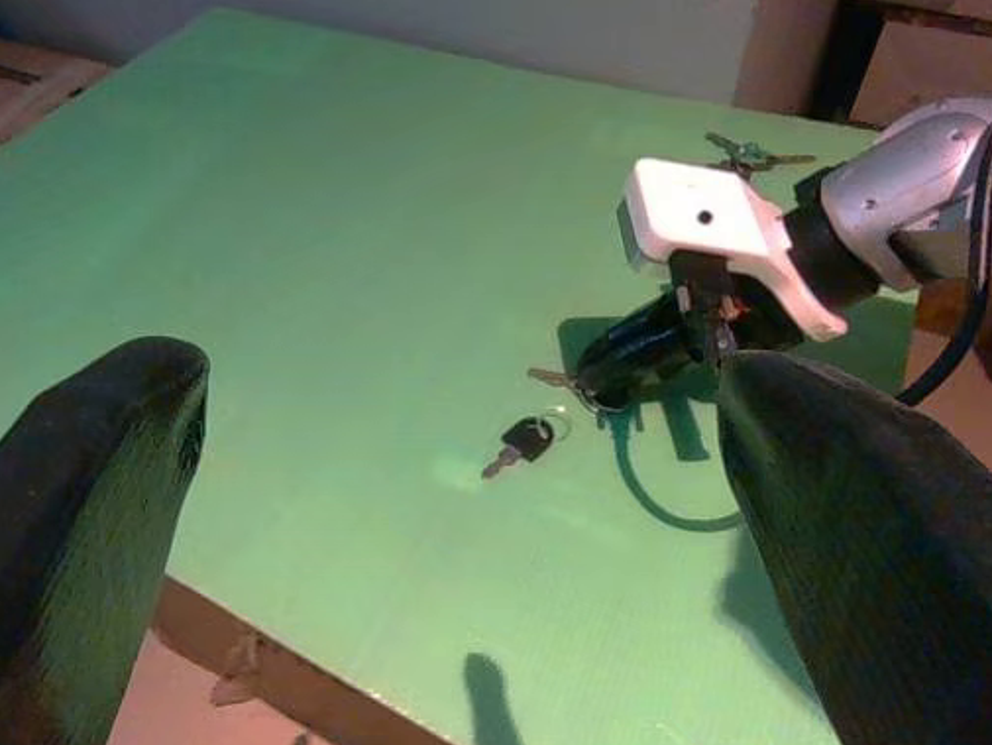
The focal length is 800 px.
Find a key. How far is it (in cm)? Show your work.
Location: (531, 437)
Edges: (481, 476), (547, 423)
Apparent size = √((547 − 481)² + (476 − 423)²) = 85 px
Actual size ≈ 4.3 cm
Distance = focal length × actual size / apparent size = 800 × 4.3 / 85 = 40.5 cm
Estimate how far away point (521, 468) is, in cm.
37.9
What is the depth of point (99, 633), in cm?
7.1
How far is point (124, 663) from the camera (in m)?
0.08
